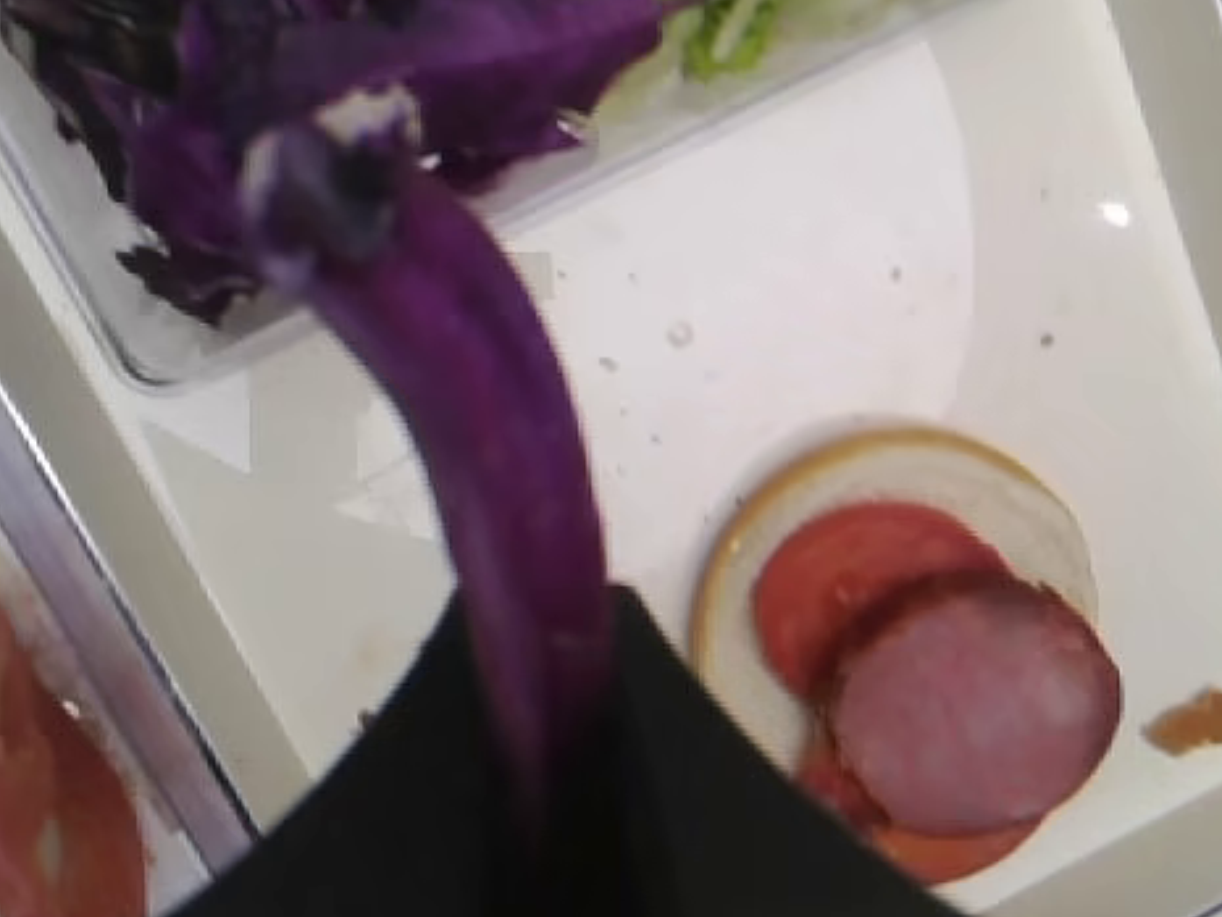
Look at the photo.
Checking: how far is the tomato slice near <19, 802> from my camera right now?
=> Its depth is about 232 mm.
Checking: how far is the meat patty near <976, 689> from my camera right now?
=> Its depth is about 267 mm.
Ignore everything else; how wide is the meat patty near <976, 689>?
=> 58 mm or so.
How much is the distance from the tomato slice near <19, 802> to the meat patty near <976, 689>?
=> That's roughly 187 mm.
